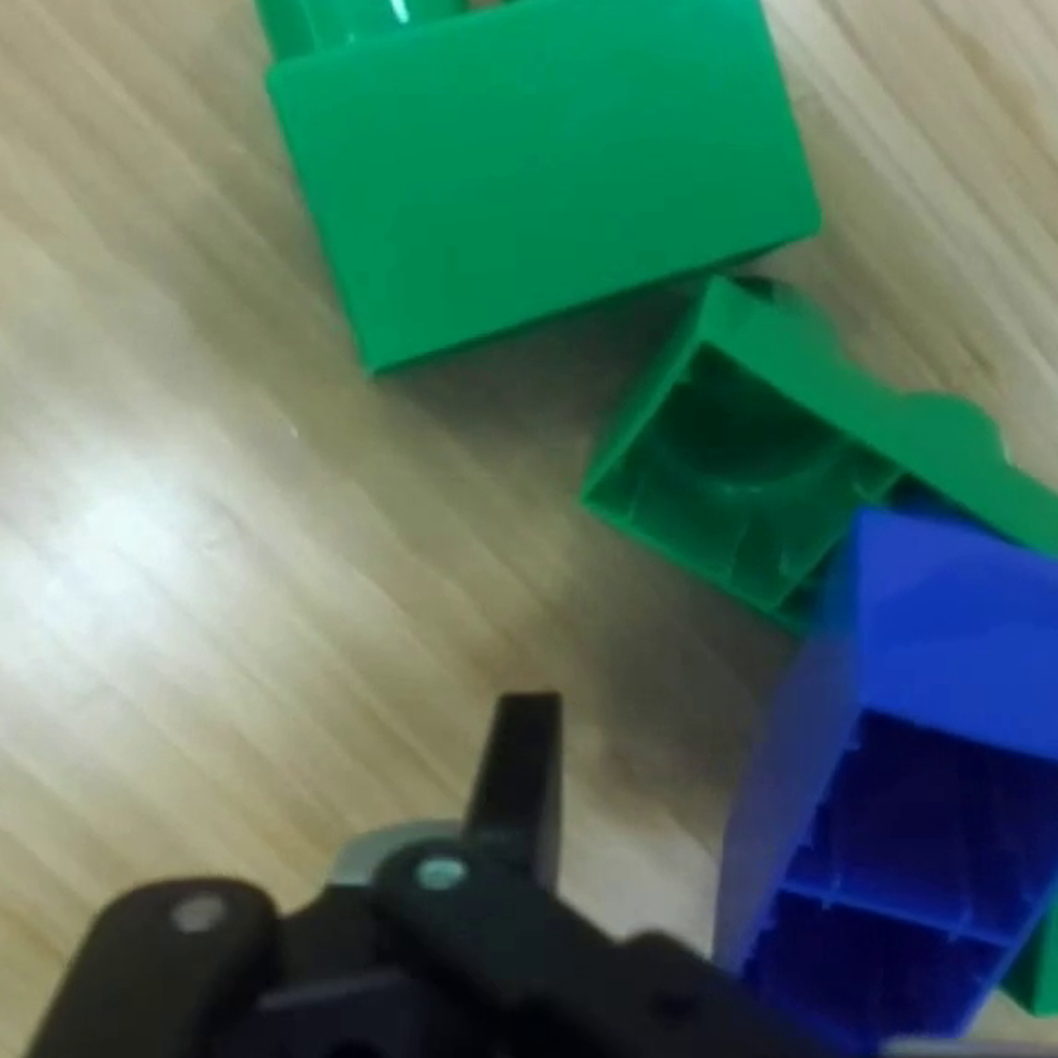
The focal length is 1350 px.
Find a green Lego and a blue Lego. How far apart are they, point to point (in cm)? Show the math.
Green Lego: pixel (550, 159), depth ≈ 17.1 cm
Blue Lego: pixel (942, 767), depth ≈ 17.5 cm
Offset across the image ≈ 9.2 cm
Depth offset = 17.5 - 17.1 = 0.4 cm
Distance = √(offset across the image² + depth offset²) = √(9.2² + 0.4²) = 9.2 cm
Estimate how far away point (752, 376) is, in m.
0.180
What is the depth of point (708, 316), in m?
0.169
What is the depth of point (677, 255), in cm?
17.6
